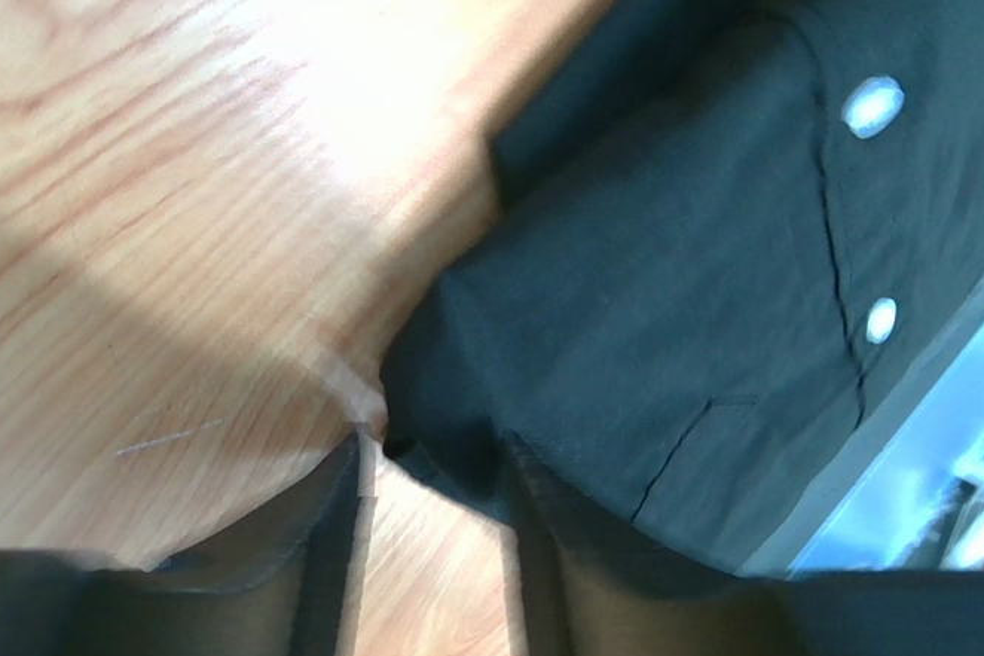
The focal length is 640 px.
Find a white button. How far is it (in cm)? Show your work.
Pixel: (876, 103)
Opposite edges: (850, 129), (896, 82)
Size in pixels = sqrt((896 - 850)**2 + (129 - 82)**2) = 66 px
Physical size ~ 1.7 cm
Distance = focal length * physical size / size in pixels = 640 * 1.7 / 66 = 16.5 cm
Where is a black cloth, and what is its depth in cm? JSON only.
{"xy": [638, 333], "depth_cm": 16.0}
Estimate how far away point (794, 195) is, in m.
0.163
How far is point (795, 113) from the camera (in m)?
0.150
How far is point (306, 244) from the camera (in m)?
0.124
